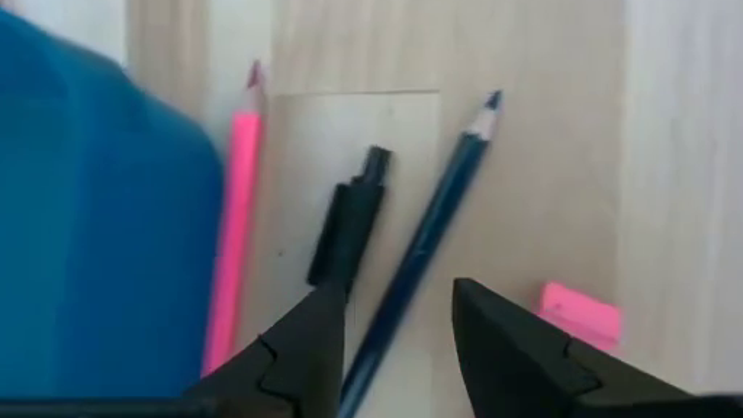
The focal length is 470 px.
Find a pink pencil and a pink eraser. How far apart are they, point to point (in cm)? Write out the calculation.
Pink pencil: at (248, 119), depth ≈ 13.6 cm
Pink eraser: at (588, 318), depth ≈ 12.5 cm
Gap in the image plane ≈ 10.8 cm
Depth gap = 13.6 − 12.5 = 1.1 cm
Total distance = √(gap in the image plane² + depth gap²) = √(10.8² + 1.1²) = 10.9 cm
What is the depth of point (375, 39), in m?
0.132
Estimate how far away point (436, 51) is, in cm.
13.0
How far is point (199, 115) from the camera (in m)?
0.141
